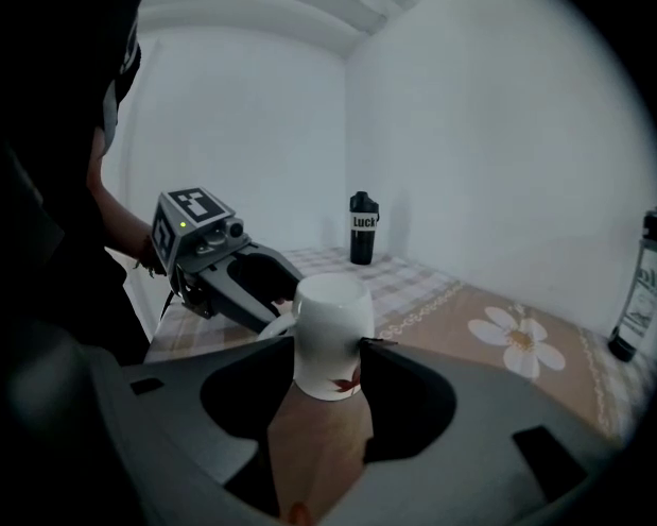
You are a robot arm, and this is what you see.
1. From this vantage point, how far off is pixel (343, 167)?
71.7 centimeters.
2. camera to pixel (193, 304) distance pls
14.2 centimeters.
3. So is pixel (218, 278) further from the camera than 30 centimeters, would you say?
No.
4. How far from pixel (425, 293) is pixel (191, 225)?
39.3 centimeters.
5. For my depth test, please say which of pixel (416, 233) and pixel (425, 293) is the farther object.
Pixel (416, 233).
